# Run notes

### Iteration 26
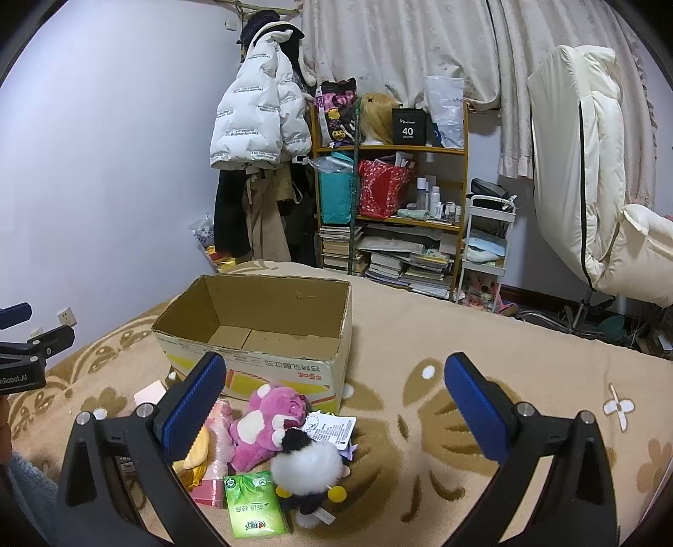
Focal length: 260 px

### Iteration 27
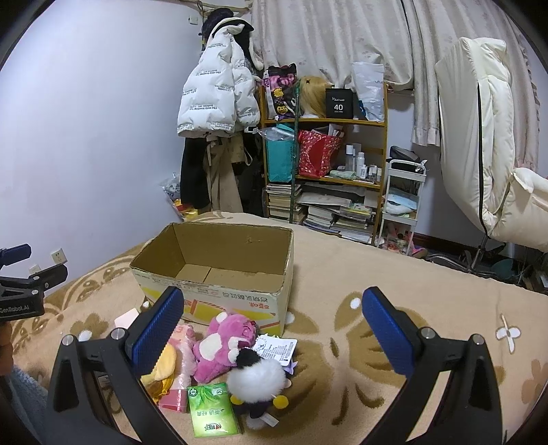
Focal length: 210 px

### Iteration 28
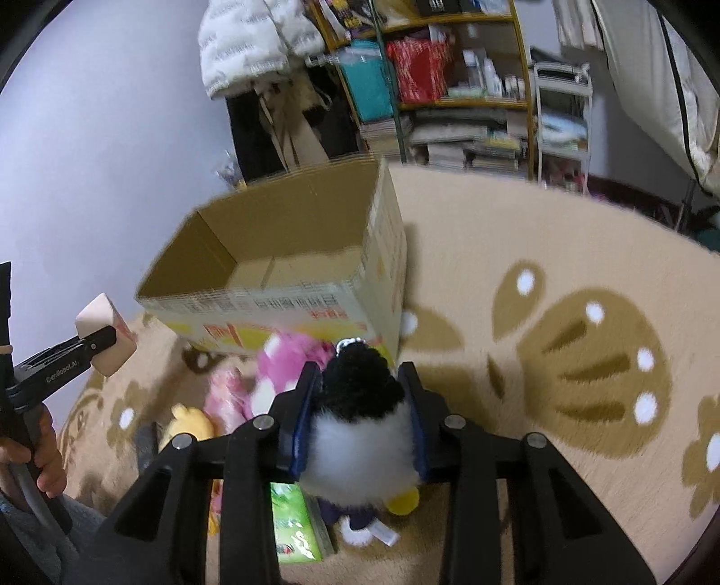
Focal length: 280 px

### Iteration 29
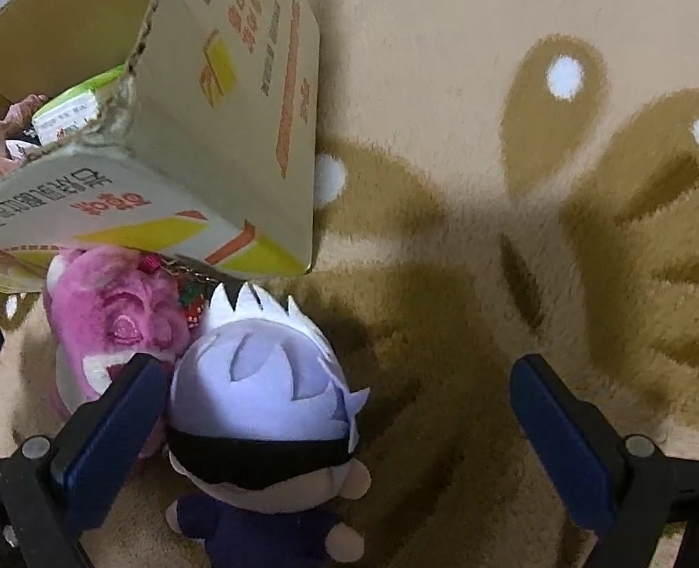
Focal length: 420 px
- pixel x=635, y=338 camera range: 4.9 in.
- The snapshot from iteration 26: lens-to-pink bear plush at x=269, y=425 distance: 9.0 in.
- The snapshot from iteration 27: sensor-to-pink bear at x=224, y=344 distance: 9.1 in.
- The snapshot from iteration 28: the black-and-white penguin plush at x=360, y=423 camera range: 3.1 in.
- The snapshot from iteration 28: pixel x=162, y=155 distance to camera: 34.2 in.
